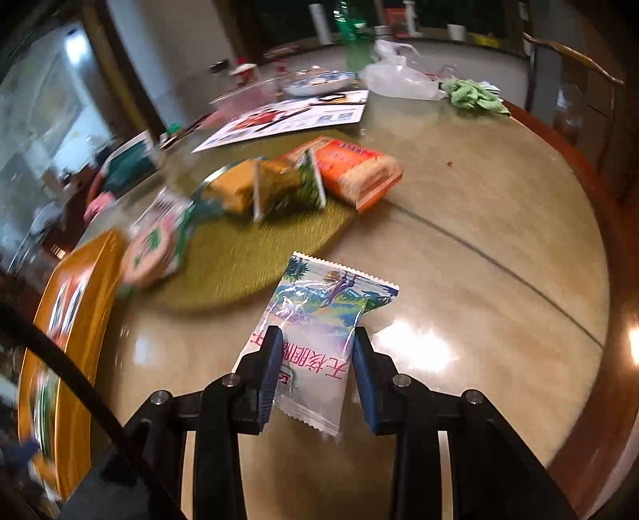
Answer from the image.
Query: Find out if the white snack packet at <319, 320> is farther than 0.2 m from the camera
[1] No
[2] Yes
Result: 1
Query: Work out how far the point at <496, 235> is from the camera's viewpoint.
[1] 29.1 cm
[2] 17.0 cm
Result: 2
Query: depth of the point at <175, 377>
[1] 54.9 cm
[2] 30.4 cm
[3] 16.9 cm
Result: 3
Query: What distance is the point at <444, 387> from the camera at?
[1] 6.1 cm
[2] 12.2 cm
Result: 2
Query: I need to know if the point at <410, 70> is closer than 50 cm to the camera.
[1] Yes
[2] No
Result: 1
